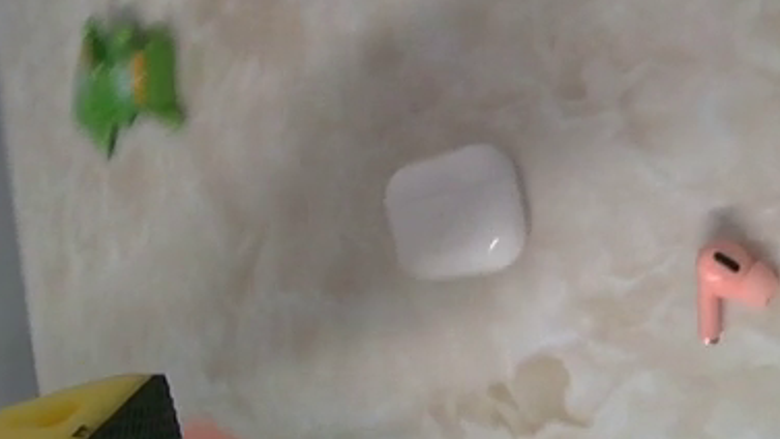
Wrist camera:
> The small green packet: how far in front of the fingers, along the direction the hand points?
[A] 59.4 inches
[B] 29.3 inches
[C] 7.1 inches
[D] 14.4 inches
D
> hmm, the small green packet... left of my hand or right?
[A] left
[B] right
A
